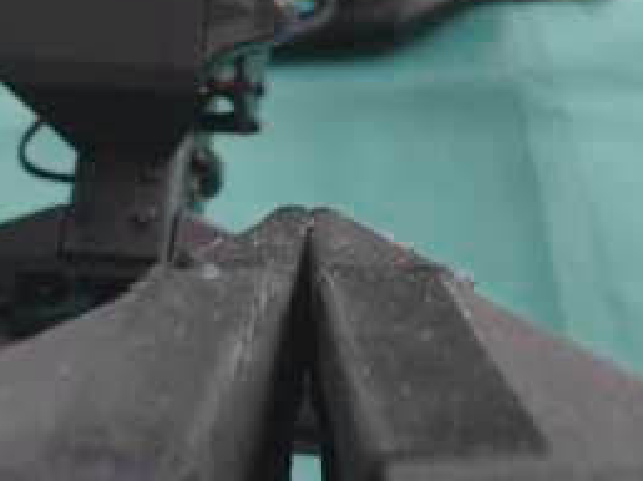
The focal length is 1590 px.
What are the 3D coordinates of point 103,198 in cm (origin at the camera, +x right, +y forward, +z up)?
(-5.2, 37.7, 1.0)

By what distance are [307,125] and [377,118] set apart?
2.8 cm

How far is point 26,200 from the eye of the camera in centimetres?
58.0

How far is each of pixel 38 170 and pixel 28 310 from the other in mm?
189

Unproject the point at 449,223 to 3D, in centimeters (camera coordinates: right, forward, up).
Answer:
(4.6, 57.1, 0.6)

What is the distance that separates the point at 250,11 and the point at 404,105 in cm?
27.3

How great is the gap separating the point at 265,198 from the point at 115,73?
0.245 meters

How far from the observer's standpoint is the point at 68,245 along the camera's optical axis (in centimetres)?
37.2

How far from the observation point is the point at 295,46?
0.663m

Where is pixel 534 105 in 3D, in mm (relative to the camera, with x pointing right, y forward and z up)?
(84, 630, 53)

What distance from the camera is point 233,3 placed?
1.176ft

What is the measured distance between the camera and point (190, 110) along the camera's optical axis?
0.356 m

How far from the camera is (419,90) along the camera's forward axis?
637 mm

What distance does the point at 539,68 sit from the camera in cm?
65.0

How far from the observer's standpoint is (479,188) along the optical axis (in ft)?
1.932

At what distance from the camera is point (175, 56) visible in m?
0.340

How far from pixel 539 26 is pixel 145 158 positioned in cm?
33.4
